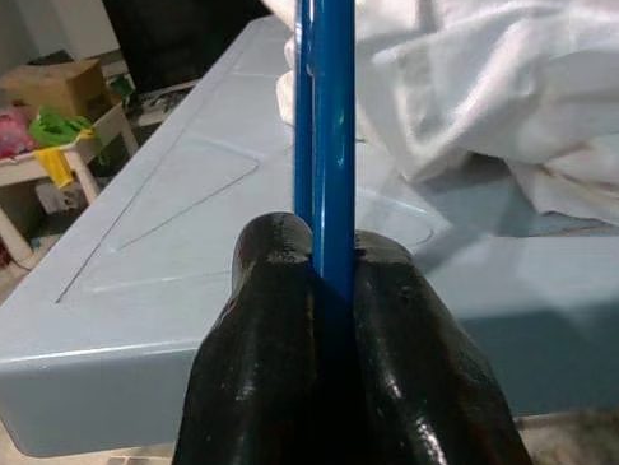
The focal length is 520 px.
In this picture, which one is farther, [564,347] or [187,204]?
[187,204]

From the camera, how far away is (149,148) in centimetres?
31.9

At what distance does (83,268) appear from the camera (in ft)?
0.633

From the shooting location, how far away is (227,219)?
20.6 cm

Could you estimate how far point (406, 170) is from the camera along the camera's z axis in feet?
0.574

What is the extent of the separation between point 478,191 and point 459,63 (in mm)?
49

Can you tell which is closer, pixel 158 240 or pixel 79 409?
pixel 79 409

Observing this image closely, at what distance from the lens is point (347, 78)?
0.258ft

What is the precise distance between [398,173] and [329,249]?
140 mm

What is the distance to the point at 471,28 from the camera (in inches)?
6.01

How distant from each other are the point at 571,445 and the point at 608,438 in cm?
6.1

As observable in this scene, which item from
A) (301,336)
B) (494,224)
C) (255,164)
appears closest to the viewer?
(301,336)

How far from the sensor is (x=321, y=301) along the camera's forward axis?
7.3 centimetres

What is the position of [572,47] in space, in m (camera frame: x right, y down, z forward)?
(0.070, -0.049, 0.137)

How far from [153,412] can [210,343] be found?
108 millimetres

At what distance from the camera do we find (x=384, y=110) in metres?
0.174

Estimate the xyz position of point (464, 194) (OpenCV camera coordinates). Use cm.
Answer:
(5.5, -1.4, 18.5)

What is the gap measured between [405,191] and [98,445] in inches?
5.39

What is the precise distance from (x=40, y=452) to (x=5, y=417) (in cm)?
1.8

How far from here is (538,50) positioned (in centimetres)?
14.0

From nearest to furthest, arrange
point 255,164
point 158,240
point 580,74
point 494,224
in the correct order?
point 580,74, point 494,224, point 158,240, point 255,164

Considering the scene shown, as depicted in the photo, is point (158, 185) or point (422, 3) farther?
point (158, 185)

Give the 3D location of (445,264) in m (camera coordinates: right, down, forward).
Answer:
(0.040, 0.009, 0.155)
